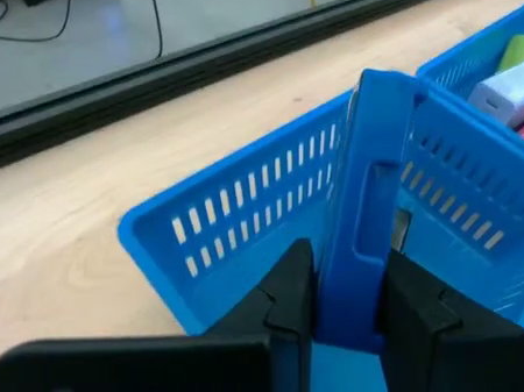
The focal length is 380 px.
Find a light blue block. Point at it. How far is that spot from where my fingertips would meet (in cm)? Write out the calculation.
Where the fingertips would meet: at (336, 252), depth ≈ 11.0 cm
Light blue block: at (366, 206), depth ≈ 8.4 cm
Ahead = object depth - fingertip depth = 8.4 - 11.0 = -2.6 cm
Right of the fingertips ≈ 0.4 cm
Down from the fingertips ≈ -1.5 cm
Straight-line distance = sqrt(ahead^2 + right^2 + down^2) = sqrt((-2.6)^2 + 0.4^2 + (-1.5)^2) = 3.0 cm
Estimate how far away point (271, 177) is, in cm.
17.2
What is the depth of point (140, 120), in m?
0.239
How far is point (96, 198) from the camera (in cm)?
20.0
